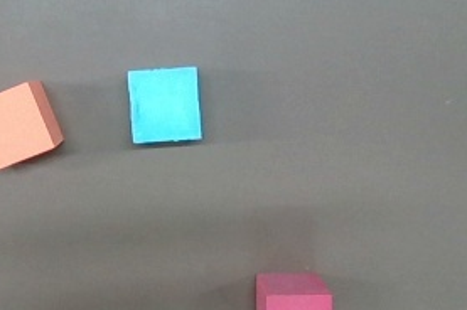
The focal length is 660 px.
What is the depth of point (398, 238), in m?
0.63
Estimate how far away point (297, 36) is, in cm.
59.7
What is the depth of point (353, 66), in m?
0.60
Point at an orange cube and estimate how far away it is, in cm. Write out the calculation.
Pixel: (14, 123)
Endpoints: (1, 93), (27, 157)
Apparent size = sqrt((27 - 1)^2 + (157 - 93)^2) = 69 px
Actual size ≈ 5.8 cm
Distance = focal length * actual size / apparent size = 660 * 5.8 / 69 = 55.5 cm
